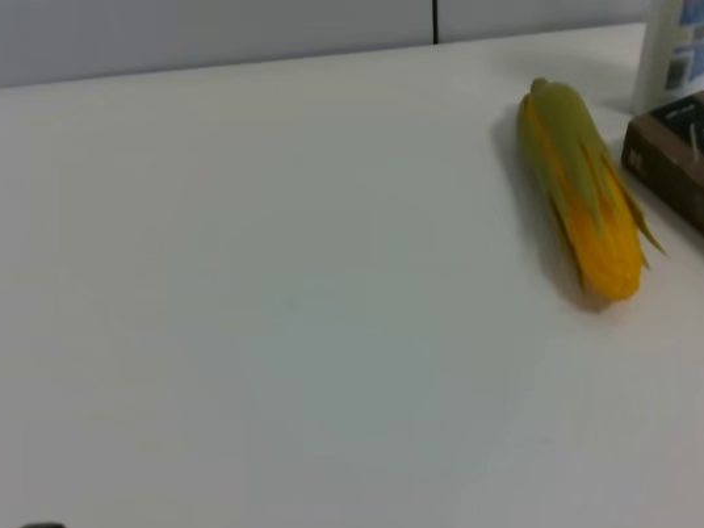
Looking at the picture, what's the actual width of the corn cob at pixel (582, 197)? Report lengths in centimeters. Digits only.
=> 4.7
